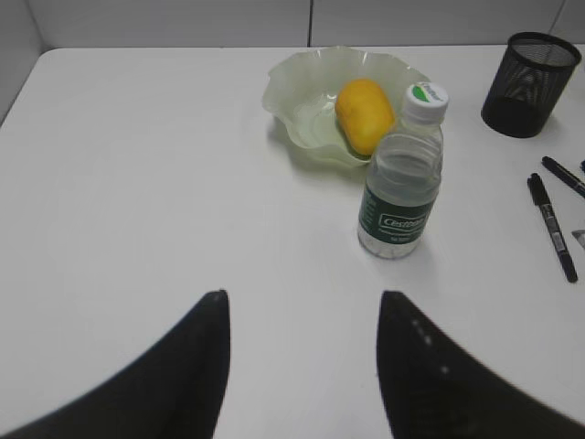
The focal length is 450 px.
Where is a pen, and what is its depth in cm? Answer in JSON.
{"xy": [541, 198], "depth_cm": 48.7}
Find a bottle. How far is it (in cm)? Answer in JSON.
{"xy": [403, 180], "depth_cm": 35.8}
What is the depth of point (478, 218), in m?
0.473
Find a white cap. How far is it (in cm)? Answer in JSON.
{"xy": [425, 102], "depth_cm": 31.7}
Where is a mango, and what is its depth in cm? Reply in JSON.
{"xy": [364, 110], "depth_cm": 50.8}
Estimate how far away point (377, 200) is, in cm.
38.2
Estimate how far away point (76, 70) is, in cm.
62.2
